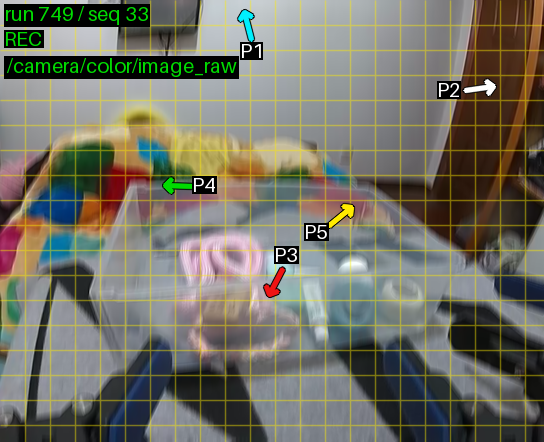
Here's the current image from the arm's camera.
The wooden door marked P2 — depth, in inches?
62.2 inches.

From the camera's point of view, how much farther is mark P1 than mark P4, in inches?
42.7 inches.

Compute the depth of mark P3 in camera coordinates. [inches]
6.4 inches.

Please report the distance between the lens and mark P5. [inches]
13.3 inches.

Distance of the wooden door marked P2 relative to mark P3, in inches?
91.4 inches.

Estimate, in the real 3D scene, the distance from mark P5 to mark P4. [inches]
7.9 inches.

